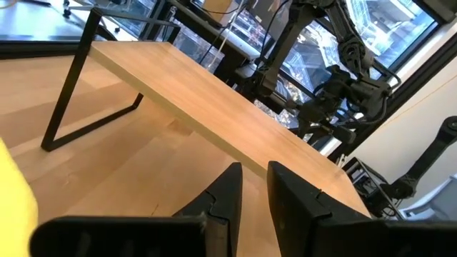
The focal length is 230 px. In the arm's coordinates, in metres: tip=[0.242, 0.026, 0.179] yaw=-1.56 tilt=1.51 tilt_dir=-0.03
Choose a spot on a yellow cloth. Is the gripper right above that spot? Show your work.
Yellow cloth: pixel (18, 202)
Going straight down, the gripper lands: below the image
Error right in the image ≈ -0.109 m
Error up in the image ≈ 0.049 m
Image right, in the arm's axes = (cos(yaw), sin(yaw)) = (cos(-1.56), sin(-1.56)) = (0.011, -1.000)
Image up, in the arm's axes = (-sin(yaw), cos(yaw)) = (1.000, 0.011)
Move = error right × image right + error up × image up = -0.109 × (0.011, -1.000) + 0.049 × (1.000, 0.011) = (0.048, 0.110) m
New position = tip + move = (0.242, 0.026) + (0.048, 0.110) = (0.290, 0.136) m
Distance to move = √(0.048² + 0.110²) = 0.120 m
Lined up (within 0.02 m)? 0.120 ≥ 0.02, so no
